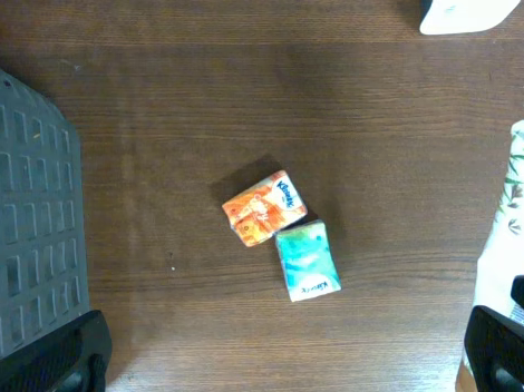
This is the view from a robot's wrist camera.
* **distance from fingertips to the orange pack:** 11.1 in.
